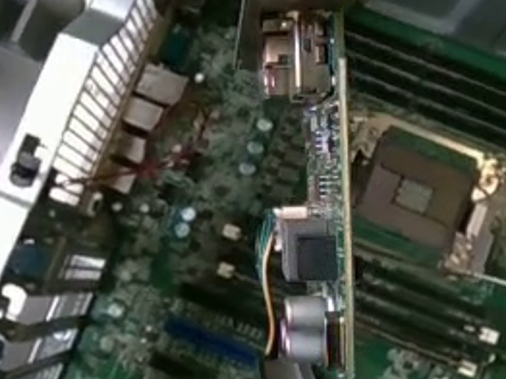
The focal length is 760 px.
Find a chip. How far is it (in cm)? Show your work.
Pixel: (416, 194)
Endpoints: (369, 170), (466, 214)
Size in the image = sqrt((466 - 369)^2 + (214 - 170)^2) = 107 px
Actual size ≈ 5.8 cm
Depth = focal length * actual size / size in the image = 760 * 5.8 / 107 = 41.2 cm
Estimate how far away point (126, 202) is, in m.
0.426
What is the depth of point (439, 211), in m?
0.421
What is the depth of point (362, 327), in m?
0.416
